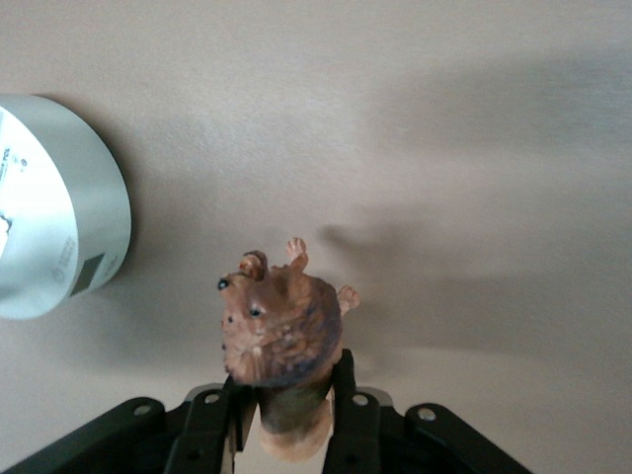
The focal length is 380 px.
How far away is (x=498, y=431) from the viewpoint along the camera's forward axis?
19.9 cm

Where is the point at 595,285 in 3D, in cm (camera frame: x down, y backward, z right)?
(2.0, -16.8, 12.2)

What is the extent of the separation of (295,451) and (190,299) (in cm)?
11.4

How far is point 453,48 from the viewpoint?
155 millimetres

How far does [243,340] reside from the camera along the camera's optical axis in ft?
0.34

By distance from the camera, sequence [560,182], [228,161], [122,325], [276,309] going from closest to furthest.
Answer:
[276,309]
[560,182]
[228,161]
[122,325]

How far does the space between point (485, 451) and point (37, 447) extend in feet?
1.14

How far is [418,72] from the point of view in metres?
0.16

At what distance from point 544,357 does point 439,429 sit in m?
0.11

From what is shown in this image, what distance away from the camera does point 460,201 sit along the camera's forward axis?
0.17m

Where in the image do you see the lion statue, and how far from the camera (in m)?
(283, 331), 0.103 m

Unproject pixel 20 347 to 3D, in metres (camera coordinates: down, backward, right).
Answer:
(0.075, -0.269, -0.212)

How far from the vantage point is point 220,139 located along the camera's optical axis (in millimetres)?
190

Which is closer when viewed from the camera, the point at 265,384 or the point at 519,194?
the point at 265,384

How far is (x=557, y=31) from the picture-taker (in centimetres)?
14.6

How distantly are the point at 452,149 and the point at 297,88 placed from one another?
7.5cm

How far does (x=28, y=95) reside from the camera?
0.19m

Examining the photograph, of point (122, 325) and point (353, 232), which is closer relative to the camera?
point (353, 232)
